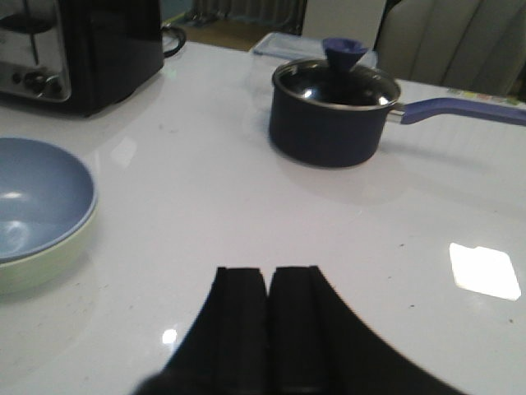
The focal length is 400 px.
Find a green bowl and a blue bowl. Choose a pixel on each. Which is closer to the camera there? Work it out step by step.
Green bowl: at (45, 259), depth ≈ 30.1 cm
Blue bowl: at (33, 202), depth ≈ 37.9 cm
Comparison: 30.1 < 37.9
Closer: green bowl
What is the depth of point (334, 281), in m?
0.38
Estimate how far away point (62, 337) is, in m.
0.30
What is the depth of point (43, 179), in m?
0.38
